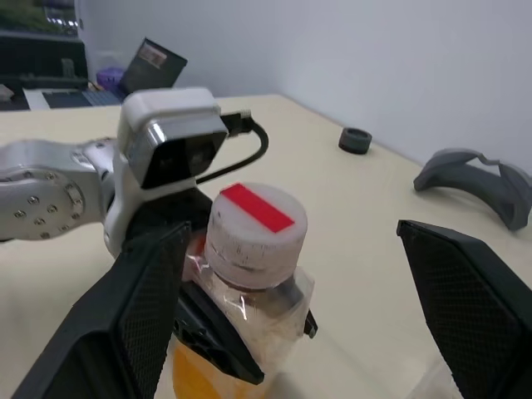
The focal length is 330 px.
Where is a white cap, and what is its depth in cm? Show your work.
Pixel: (252, 257)
Edge pixels: (209, 225), (301, 248)
Apparent size = √((301 - 209)² + (248 - 225)²) = 95 px
Actual size ≈ 3.7 cm
Distance from the camera = focal length · actual size / apparent size = 330 · 3.7 / 95 = 12.9 cm
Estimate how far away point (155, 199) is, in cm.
19.6
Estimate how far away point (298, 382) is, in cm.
25.3
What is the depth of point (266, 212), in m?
0.131
